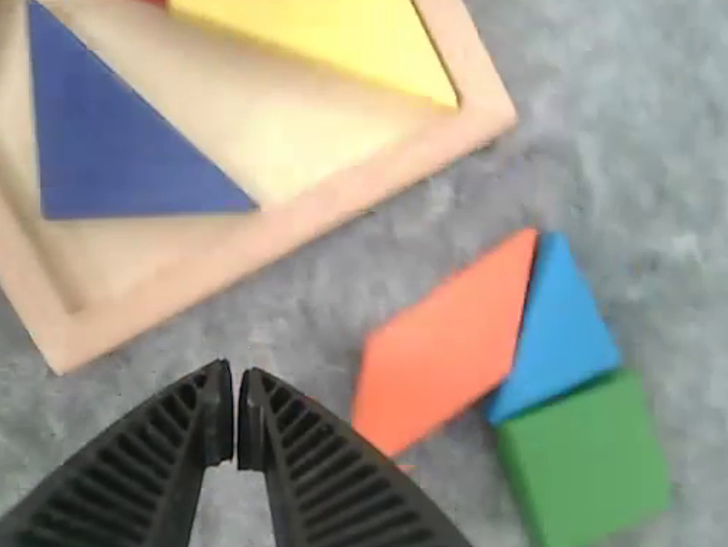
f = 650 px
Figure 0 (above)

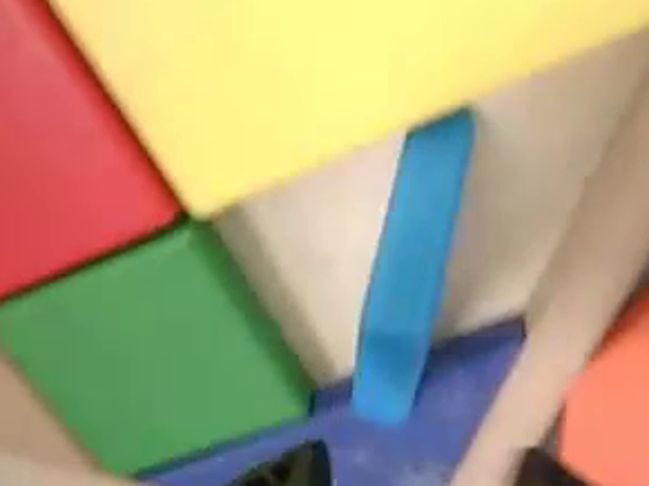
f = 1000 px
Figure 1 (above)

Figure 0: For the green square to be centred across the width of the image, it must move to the left.
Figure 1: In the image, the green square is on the left.
